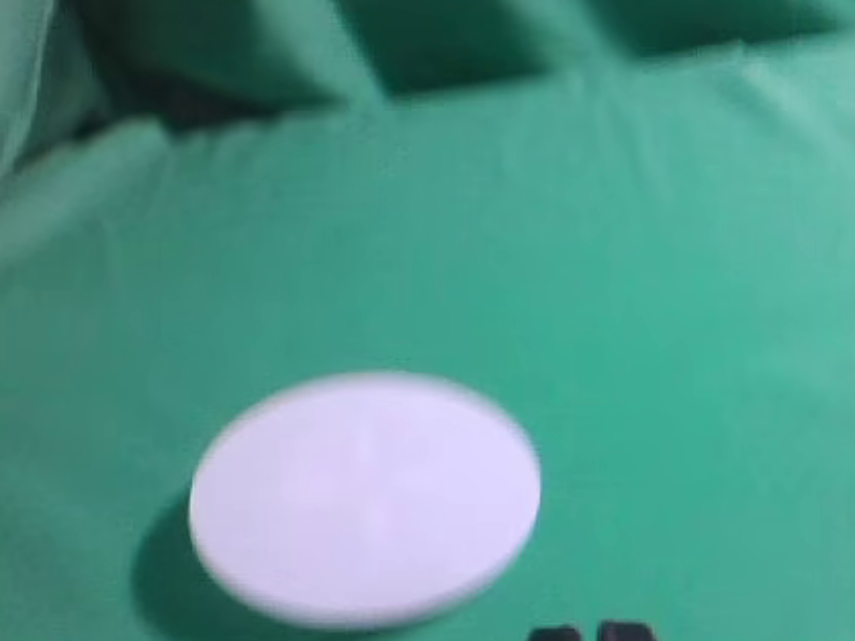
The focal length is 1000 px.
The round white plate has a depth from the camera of 343 mm.
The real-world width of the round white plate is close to 117 mm.
